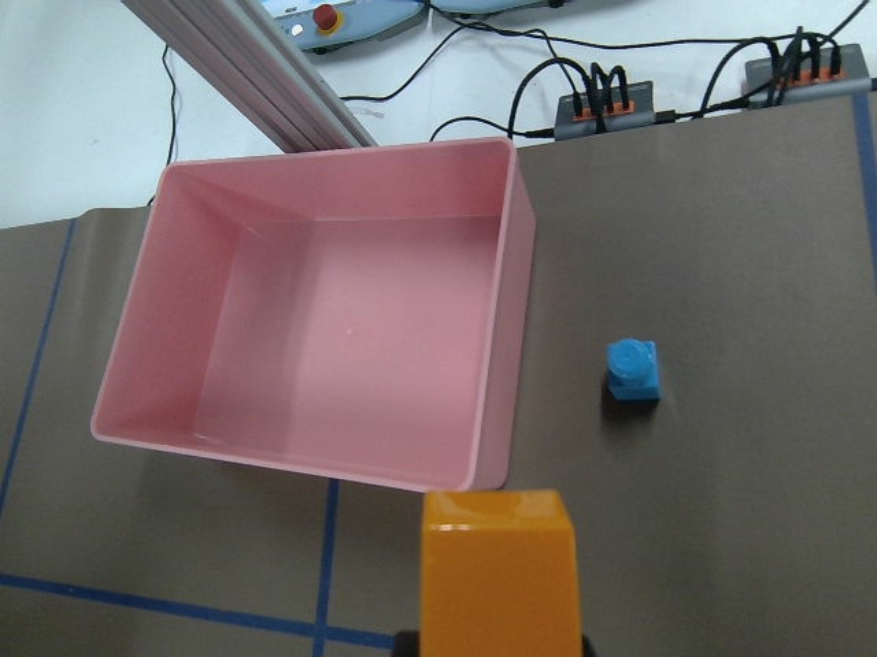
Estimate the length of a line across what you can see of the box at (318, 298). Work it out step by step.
Real span ≈ 32.9 cm
Opposite edges: (133, 278), (524, 322)
Span in the image = √((524 − 133)² + (322 − 278)²) = 393 px
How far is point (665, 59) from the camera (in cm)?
64.5
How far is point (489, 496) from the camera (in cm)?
14.1
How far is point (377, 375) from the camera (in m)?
0.53
